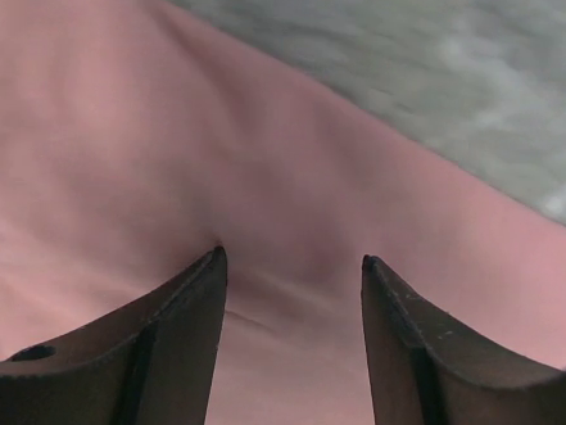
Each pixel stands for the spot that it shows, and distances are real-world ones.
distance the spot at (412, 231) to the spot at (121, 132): 9 centimeters
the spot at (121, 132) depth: 14 centimeters
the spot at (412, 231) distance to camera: 16 centimeters
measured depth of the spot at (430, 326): 9 centimeters
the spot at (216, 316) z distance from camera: 14 centimeters
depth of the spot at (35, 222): 15 centimeters
